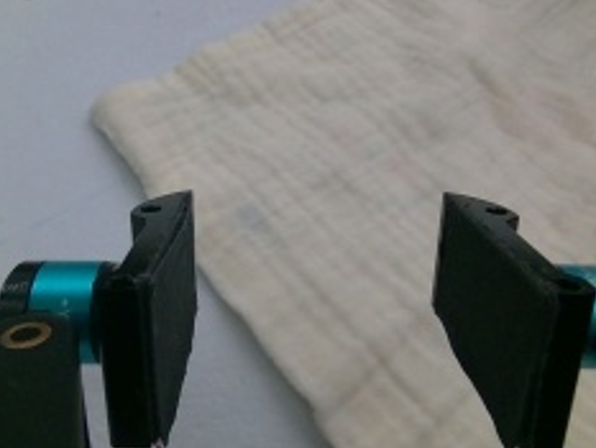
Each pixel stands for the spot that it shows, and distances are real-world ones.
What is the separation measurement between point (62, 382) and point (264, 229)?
0.126 metres

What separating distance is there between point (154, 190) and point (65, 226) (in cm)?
3.1

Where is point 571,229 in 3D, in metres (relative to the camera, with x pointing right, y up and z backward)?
(0.096, -0.002, -0.202)

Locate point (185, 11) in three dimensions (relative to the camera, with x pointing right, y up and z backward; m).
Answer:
(-0.051, 0.095, -0.244)

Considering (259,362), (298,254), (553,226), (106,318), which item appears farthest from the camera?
(553,226)

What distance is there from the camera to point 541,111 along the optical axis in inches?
9.28

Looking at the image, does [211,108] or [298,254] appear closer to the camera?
[298,254]

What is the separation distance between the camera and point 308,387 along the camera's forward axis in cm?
15.6

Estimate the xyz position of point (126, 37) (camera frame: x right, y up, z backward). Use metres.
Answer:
(-0.073, 0.079, -0.229)

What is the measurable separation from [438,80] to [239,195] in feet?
0.350

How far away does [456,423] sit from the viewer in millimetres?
157

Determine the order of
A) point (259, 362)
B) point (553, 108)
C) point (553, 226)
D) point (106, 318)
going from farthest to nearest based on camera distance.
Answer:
1. point (553, 108)
2. point (553, 226)
3. point (259, 362)
4. point (106, 318)

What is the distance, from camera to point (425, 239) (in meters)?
0.190

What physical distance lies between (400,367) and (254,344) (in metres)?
0.043

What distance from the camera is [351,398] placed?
0.513ft

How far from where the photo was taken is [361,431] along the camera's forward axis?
0.152 meters

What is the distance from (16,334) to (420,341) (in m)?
0.126

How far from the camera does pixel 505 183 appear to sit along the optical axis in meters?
0.210

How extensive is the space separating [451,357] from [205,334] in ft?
0.238

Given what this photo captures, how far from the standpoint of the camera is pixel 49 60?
21.5 centimetres

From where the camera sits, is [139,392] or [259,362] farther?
[259,362]

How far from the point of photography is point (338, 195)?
196 millimetres

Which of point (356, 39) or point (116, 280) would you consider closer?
point (116, 280)
